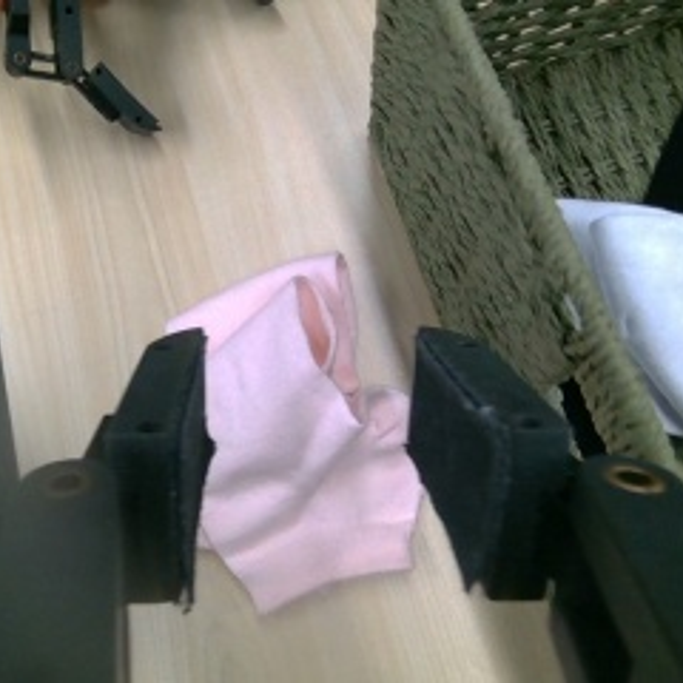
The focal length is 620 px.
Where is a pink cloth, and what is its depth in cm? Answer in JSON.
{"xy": [311, 482], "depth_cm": 23.2}
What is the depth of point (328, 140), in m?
0.29
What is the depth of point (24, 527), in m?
0.06
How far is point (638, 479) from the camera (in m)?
0.07
